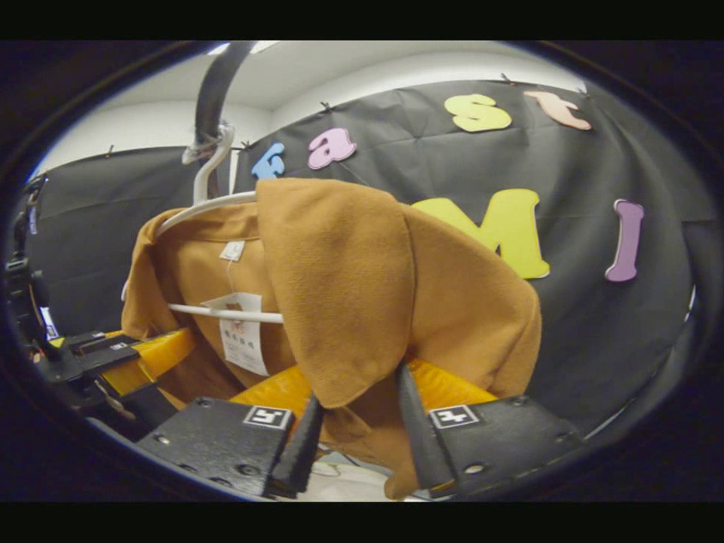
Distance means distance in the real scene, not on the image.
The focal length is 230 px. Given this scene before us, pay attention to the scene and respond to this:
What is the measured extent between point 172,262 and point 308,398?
0.156 m

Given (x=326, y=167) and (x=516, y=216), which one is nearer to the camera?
(x=516, y=216)

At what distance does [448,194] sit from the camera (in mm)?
526

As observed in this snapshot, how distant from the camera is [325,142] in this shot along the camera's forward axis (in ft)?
2.167

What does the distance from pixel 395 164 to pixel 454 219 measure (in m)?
0.239

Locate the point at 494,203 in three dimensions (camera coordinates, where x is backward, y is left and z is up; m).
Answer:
(-0.463, -0.322, 0.198)

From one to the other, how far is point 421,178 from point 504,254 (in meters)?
0.309

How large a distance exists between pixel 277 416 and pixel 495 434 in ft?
0.258

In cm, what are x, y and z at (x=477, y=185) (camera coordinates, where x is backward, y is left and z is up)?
(-47.5, -28.5, 25.0)

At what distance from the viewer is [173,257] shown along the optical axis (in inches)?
5.13

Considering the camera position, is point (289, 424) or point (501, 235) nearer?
point (289, 424)

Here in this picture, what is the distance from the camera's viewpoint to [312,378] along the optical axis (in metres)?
0.089

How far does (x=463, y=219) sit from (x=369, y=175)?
30.9 cm

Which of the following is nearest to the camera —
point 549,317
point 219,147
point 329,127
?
point 219,147

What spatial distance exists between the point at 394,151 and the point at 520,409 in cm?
67.7

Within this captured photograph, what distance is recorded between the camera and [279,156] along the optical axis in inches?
27.60

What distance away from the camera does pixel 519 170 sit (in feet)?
1.274

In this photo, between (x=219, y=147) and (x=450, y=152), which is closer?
(x=219, y=147)

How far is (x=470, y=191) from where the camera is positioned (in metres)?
0.489

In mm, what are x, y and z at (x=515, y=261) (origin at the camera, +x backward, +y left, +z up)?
(-466, -379, 38)

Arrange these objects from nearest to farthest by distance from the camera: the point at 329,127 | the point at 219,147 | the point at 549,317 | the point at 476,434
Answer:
1. the point at 476,434
2. the point at 219,147
3. the point at 549,317
4. the point at 329,127

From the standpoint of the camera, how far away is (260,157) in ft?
2.393

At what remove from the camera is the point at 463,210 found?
0.517 meters
